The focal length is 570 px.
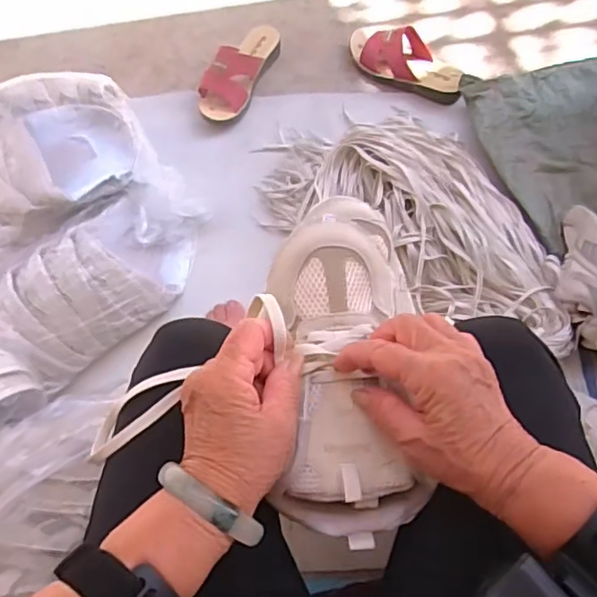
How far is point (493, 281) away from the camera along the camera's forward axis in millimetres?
807

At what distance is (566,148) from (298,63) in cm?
51.3

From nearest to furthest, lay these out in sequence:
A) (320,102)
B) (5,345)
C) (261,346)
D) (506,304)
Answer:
(261,346) → (5,345) → (506,304) → (320,102)

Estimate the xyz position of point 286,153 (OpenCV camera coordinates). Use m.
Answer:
(-0.021, -0.251, 0.987)

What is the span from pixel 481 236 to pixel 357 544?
1.845 feet

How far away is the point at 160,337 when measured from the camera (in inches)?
17.50

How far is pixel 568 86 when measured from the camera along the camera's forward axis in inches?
41.21

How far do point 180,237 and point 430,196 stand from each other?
38.7 centimetres

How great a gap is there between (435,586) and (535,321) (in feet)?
1.704

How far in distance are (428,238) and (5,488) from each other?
2.018 ft

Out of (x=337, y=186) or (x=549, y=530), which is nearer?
(x=549, y=530)

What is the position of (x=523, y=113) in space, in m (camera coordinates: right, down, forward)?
(0.381, -0.314, 0.966)

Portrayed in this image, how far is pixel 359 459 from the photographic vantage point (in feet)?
1.197

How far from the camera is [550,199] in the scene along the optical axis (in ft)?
2.990

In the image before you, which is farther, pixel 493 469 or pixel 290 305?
pixel 290 305

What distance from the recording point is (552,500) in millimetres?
281

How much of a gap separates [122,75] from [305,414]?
37.87 inches

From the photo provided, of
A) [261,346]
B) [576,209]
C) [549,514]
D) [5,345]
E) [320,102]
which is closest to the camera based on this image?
[549,514]

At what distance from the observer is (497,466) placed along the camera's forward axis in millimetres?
302

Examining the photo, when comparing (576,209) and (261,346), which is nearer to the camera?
(261,346)

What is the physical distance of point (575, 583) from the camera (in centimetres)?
27.0

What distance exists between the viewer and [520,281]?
79.9 cm

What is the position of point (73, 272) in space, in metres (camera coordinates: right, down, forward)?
(-0.299, -0.035, 0.755)
